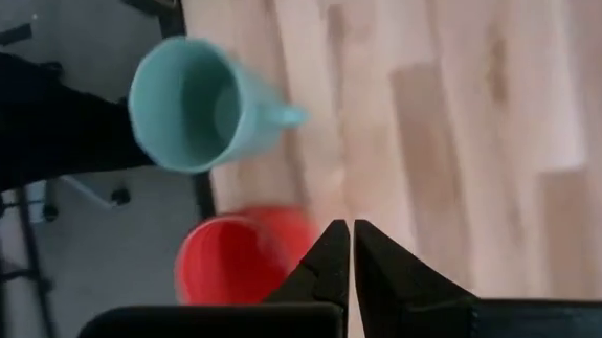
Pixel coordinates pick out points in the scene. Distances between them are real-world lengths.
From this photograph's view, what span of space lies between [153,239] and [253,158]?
3.850ft

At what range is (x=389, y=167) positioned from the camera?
0.942 feet

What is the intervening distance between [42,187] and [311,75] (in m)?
1.63

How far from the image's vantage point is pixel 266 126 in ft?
0.79

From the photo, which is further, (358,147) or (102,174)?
(102,174)

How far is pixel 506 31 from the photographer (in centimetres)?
25.3

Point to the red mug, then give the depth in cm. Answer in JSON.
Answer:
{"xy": [235, 262], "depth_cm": 26.3}

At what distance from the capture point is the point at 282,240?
0.721ft

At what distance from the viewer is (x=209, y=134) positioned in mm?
304

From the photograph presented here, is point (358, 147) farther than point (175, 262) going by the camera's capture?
No

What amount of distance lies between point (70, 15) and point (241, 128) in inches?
62.32

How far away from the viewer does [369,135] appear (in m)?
0.29

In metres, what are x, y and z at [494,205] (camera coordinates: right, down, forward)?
(0.156, 0.029, 0.263)

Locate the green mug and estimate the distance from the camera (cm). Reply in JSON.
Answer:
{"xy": [187, 103], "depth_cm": 28.1}

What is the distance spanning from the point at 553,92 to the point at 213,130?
0.28 metres

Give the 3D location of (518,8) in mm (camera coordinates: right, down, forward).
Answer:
(165, -122, 250)

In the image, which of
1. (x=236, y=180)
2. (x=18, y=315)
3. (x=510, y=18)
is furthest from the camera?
(x=18, y=315)

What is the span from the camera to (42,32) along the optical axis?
4.783 ft

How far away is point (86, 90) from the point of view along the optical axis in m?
1.40
